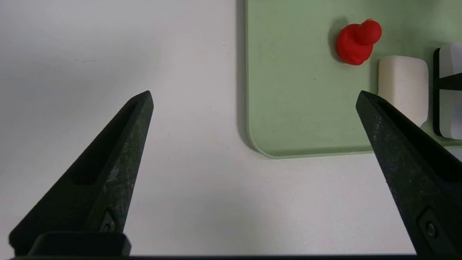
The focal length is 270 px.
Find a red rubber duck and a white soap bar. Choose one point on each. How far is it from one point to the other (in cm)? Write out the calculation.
Red rubber duck: at (360, 36), depth: about 30.3 cm
White soap bar: at (403, 72), depth: about 32.3 cm
Difference across the image: about 7.2 cm
Depth difference = 32.3 - 30.3 = 2.0 cm
Distance = sqrt(difference across the image^2 + depth difference^2) = sqrt(7.2^2 + 2.0^2) = 7.5 cm
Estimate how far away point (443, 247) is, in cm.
7.1
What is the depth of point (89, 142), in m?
0.24
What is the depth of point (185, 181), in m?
0.27
